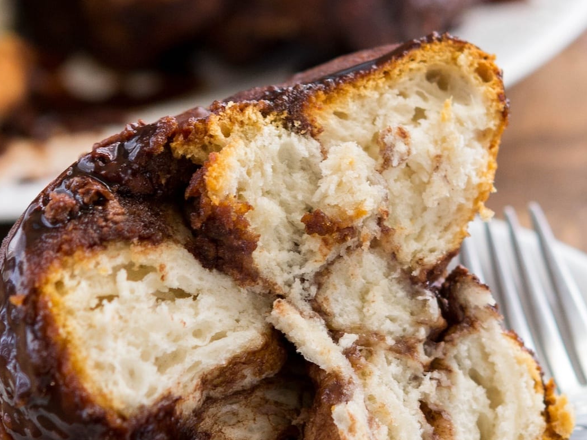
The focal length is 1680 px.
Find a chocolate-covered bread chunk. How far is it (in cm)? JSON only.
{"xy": [272, 287], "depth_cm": 32.0}
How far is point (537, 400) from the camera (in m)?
0.326
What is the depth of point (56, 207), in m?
0.307
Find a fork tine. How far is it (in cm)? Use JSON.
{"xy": [542, 315], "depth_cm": 36.7}
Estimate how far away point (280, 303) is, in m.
0.317
